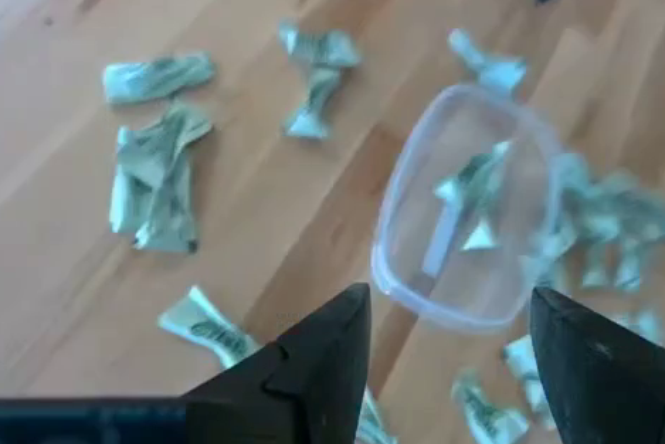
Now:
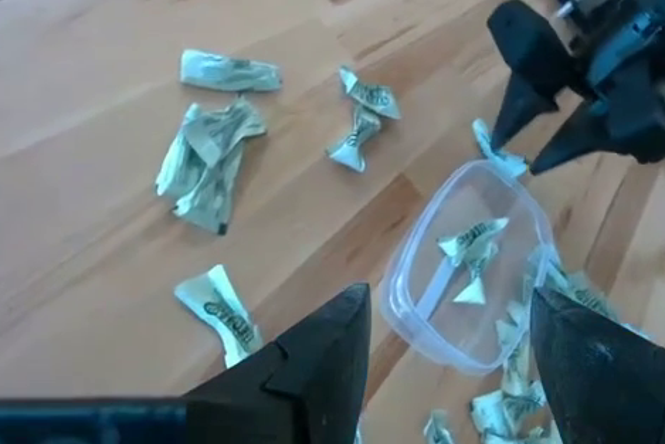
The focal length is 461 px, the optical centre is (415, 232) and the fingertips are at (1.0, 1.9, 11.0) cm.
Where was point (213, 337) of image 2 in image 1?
[210, 356]
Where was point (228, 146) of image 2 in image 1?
[172, 160]
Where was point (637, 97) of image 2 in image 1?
out of view
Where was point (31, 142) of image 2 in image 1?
out of view
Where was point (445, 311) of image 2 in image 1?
[455, 264]
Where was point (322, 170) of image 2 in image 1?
[284, 150]
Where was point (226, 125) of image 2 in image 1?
[161, 139]
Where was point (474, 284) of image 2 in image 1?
[481, 226]
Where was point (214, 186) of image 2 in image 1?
[170, 207]
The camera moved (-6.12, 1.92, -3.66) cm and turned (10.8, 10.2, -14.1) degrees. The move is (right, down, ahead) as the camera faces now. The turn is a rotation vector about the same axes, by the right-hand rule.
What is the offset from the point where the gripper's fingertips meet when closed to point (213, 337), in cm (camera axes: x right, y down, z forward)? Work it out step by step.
Match in image 1: (210, 356)
Lens distortion: small
Without the rotation = (210, 356) rotated by (-10.8, -10.2, 14.1) degrees = (43, 398)
Disparity in x = 43 - 213 = -170 px
Pixels from centre = 43 - 415 = -372 px
Depth = (focal length × move right - pixels from centre × move ahead) / disparity = (461 × (-6.12) - (-372) × (-3.66)) / (-170) = (-2821.32 - 1361.52) / (-170) = -4182.84 / (-170) = 24.6 cm
Right of the camera = (x - centre x) × depth / focal length = (213 - 415) × 24.6 / 461 = -10.8 cm
Down from the camera = (y - centre y) × depth / focal length = (337 - 232) × 24.6 / 461 = 5.6 cm
Offset = (right, down, depth) - fingertips = (-10.8, 5.6, 24.6) - (1.0, 1.9, 11.0) = (-11.8, 3.7, 13.6) cm
Between the fingers? no
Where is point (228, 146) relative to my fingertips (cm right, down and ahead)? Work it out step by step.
Match in image 1: (172, 160)
Lens distortion: small
Without the rotation = (172, 160) rotated by (-10.8, -10.2, 14.1) degrees = (81, 171)
Disparity in x = 81 - 228 = -147 px
Pixels from centre = 81 - 415 = -334 px
Depth = (focal length × move right - pixels from centre × move ahead) / disparity = (461 × (-6.12) - (-334) × (-3.66)) / (-147) = (-2821.32 - 1222.44) / (-147) = -4043.76 / (-147) = 27.5 cm
Right of the camera = (x - centre x) × depth / focal length = (228 - 415) × 27.5 / 461 = -11.2 cm
Down from the camera = (y - centre y) × depth / focal length = (146 - 232) × 27.5 / 461 = -5.1 cm
Offset = (right, down, depth) - fingertips = (-11.2, -5.1, 27.5) - (1.0, 1.9, 11.0) = (-12.2, -7.0, 16.5) cm
Between the fingers? no
